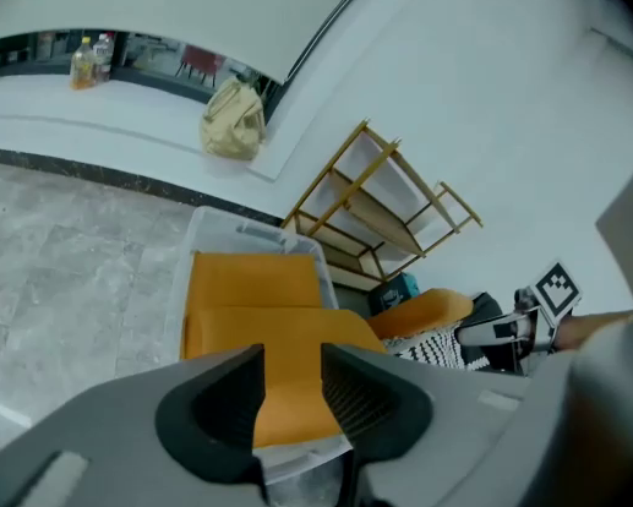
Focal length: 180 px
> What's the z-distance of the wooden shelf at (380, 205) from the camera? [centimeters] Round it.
Estimated at 97 cm.
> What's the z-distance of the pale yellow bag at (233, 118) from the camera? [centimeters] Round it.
Estimated at 43 cm.
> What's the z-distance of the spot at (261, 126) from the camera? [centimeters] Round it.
Estimated at 56 cm.
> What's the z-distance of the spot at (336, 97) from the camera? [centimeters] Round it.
Estimated at 54 cm.
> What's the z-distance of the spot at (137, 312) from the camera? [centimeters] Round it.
Estimated at 39 cm.
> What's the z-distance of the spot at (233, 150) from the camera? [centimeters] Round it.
Estimated at 50 cm.
